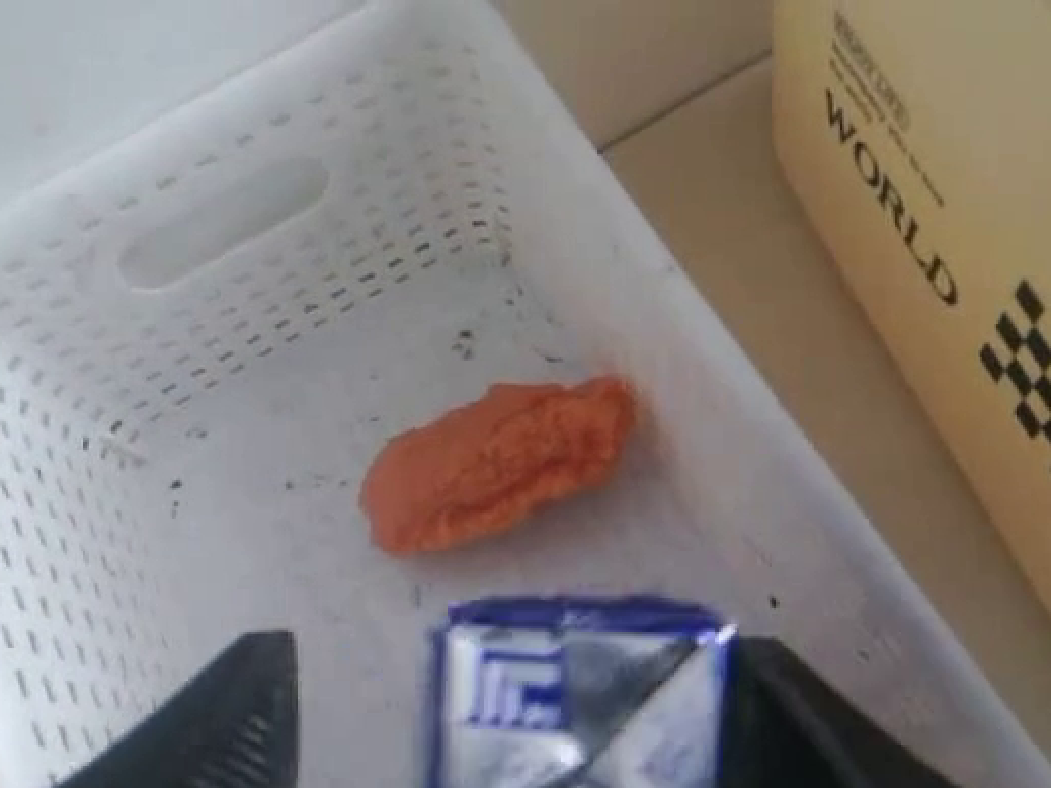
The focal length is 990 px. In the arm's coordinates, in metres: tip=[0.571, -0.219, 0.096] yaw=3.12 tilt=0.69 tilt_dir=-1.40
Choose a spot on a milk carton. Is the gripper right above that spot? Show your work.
Milk carton: pixel (584, 780)
Where the gripper would land: (544, 715)
Error right in the picture ≈ 0.005 m
Error up in the picture ≈ -0.009 m
Picture right, in the arm's axes = (cos(yaw), sin(yaw)) = (cos(3.12), sin(3.12)) = (-1.000, 0.022)
Picture up, in the arm's axes = (-sin(yaw), cos(yaw)) = (-0.022, -1.000)
Move = error right * picture right + error up * picture up = 0.005 * (-1.000, 0.022) + (-0.009) * (-0.022, -1.000) = (-0.005, 0.009) m
Target = tip + move = (0.571, -0.219) + (-0.005, 0.009) = (0.566, -0.210) m
Distance to move = sqrt((-0.005)^2 + 0.009^2) = 0.010 m
Lined up (within 0.02 m)? 0.010 < 0.02, so yes
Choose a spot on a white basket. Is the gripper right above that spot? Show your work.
White basket: pixel (47, 466)
Where the gripper would land: (544, 715)
Error right in the picture ≈ -0.126 m
Error up in the picture ≈ 0.061 m
Picture right, in the arm's axes = (cos(yaw), sin(yaw)) = (cos(3.12), sin(3.12)) = (-1.000, 0.022)
Picture up, in the arm's axes = (-sin(yaw), cos(yaw)) = (-0.022, -1.000)
Move = error right * picture right + error up * picture up = -0.126 * (-1.000, 0.022) + 0.061 * (-0.022, -1.000) = (0.125, -0.064) m
Target = tip + move = (0.571, -0.219) + (0.125, -0.064) = (0.696, -0.283) m
Distance to move = sqrt(0.125^2 + (-0.064)^2) = 0.140 m
Lined up (within 0.02 m)? 0.140 >= 0.02, so no
